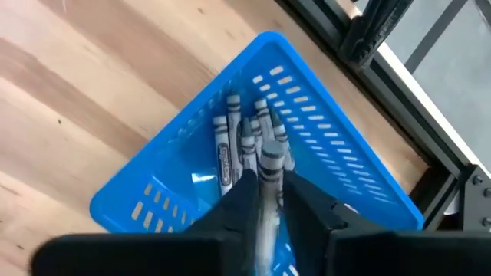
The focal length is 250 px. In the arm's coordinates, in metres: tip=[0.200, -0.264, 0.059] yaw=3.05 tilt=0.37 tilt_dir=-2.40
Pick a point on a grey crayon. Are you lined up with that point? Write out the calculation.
Grey crayon: pixel (268, 180)
Where the gripper would land: (246, 159)
Error right in the image ≈ -0.007 m (as if seen from straight overhead; perspective puts the point's pixel right of the landing spot)
Error up in the image ≈ 0.003 m
Image right, in the arm's axes = (cos(yaw), sin(yaw)) = (cos(3.05), sin(3.05)) = (-0.996, 0.091)
Image up, in the arm's axes = (-sin(yaw), cos(yaw)) = (-0.091, -0.996)
Move = error right * image right + error up * image up = -0.007 * (-0.996, 0.091) + 0.003 * (-0.091, -0.996) = (0.007, -0.004) m
New position = tip + move = (0.200, -0.264) + (0.007, -0.004) = (0.207, -0.268) m
Distance to move = sqrt(0.007^2 + (-0.004)^2) = 0.008 m
Lined up (within 0.02 m)? 0.008 < 0.02, so yes
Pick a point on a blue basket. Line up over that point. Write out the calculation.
Blue basket: pixel (330, 138)
Where the gripper would land: (246, 159)
Error right in the image ≈ 0.048 m
Error up in the image ≈ 0.014 m
Image right, in the arm's axes = (cos(yaw), sin(yaw)) = (cos(3.05), sin(3.05)) = (-0.996, 0.091)
Image up, in the arm's axes = (-sin(yaw), cos(yaw)) = (-0.091, -0.996)
Move = error right * image right + error up * image up = 0.048 * (-0.996, 0.091) + 0.014 * (-0.091, -0.996) = (-0.049, -0.010) m
New position = tip + move = (0.200, -0.264) + (-0.049, -0.010) = (0.151, -0.274) m
Distance to move = sqrt((-0.049)^2 + (-0.010)^2) = 0.050 m
Lined up to begin with (within 0.02 m)? 0.050 >= 0.02, so no
